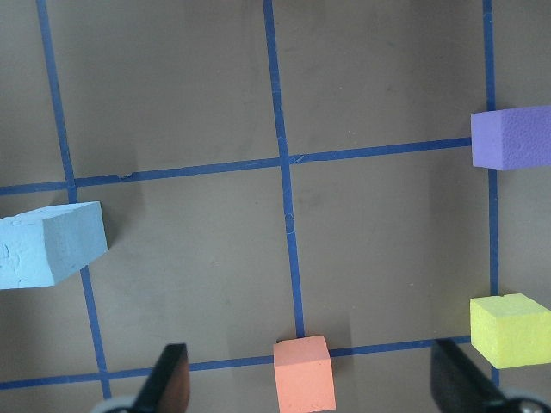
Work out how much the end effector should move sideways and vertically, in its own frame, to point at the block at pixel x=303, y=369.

right by 0.6 in, then down by 5.8 in

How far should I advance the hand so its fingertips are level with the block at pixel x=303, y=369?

10.2 in

